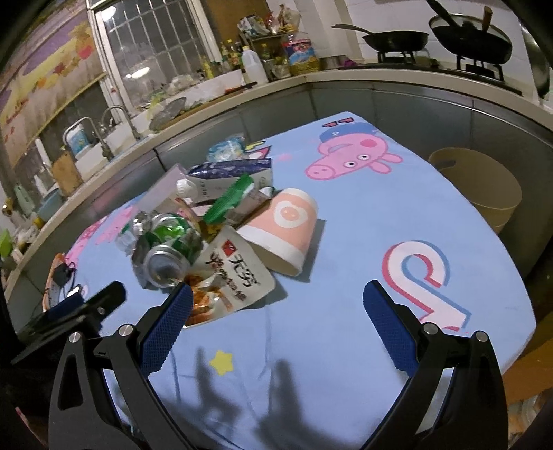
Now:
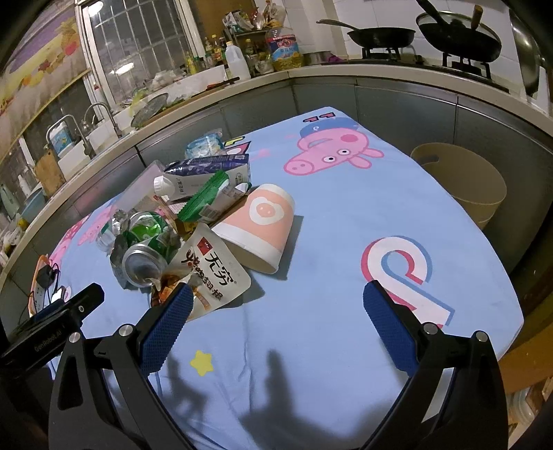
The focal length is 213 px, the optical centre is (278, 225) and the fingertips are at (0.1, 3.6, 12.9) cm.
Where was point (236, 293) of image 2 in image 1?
[259, 294]
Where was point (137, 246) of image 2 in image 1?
[160, 247]
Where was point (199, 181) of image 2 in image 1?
[222, 185]
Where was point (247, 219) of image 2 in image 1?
[271, 222]
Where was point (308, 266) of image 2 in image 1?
[330, 269]
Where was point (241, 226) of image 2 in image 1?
[266, 229]
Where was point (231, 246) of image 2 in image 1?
[256, 248]
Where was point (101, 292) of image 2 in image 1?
[123, 291]
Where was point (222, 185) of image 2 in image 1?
[247, 189]
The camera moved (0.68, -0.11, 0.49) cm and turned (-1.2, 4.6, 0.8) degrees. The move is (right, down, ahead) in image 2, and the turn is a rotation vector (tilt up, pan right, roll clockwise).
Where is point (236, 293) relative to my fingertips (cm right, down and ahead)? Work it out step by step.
Same point in image 1: (259, 294)
Lens distortion: small
With the camera's turn undone = (259, 294) rotated by (1.2, -4.6, -0.8) degrees = (243, 290)
Shift in x = 243 − 236 = 7 px, too small to triangulate
Depth by eye ≈ 19.1 cm
Right of the camera ≈ -4.0 cm
Down from the camera ≈ 6.4 cm
Offset = (right, down, depth) − fingertips = (-4.0, 6.4, 19.1) − (0.1, 3.6, 12.9) = (-4.1, 2.8, 6.2) cm
Between the fingers? no
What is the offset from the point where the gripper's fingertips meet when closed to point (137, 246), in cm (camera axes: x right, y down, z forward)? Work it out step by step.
Same point in image 1: (160, 247)
Lens distortion: too large to triangulate
Depth by eye ≈ 20.9 cm
Right of the camera ≈ -16.6 cm
Down from the camera ≈ 2.4 cm
Offset = (right, down, depth) − fingertips = (-16.6, 2.4, 20.9) − (0.1, 3.6, 12.9) = (-16.7, -1.2, 8.0) cm
Between the fingers? no
